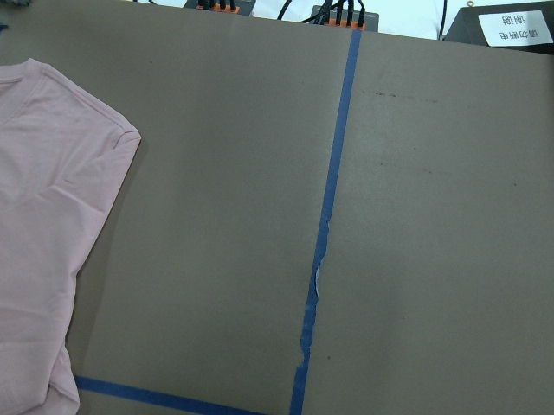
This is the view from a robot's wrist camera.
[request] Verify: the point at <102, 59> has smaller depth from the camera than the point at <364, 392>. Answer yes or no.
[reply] no
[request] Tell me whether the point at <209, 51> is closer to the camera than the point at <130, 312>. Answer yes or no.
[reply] no
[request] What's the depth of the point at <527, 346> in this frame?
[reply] Approximately 34.1 centimeters.
